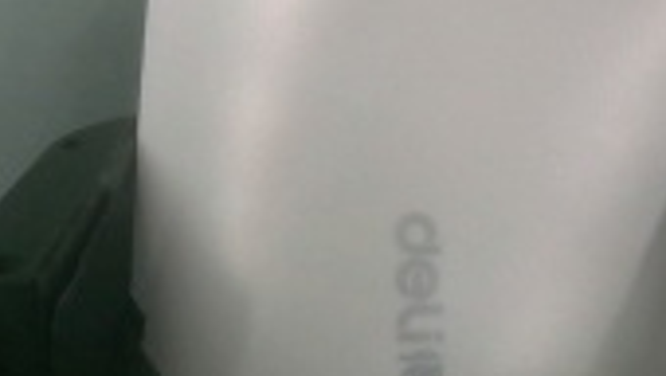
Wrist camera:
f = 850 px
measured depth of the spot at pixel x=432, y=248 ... 8 centimetres
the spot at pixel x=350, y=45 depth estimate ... 8 centimetres
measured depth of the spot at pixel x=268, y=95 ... 8 centimetres
